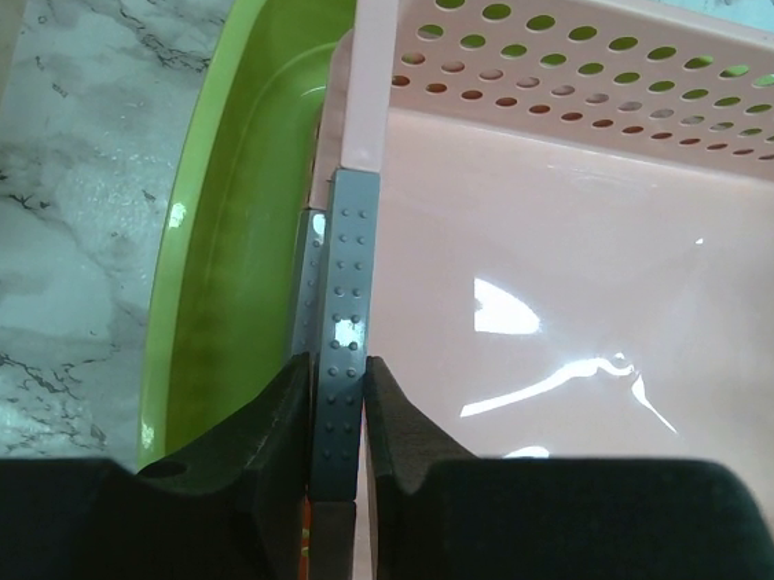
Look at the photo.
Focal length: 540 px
Input: How distant is the green tray at x=224, y=271 from the gripper fingertips? Report lengths in cm. Reply in plain English.
Output: The green tray at x=224, y=271 sits 10.7 cm from the gripper's fingertips.
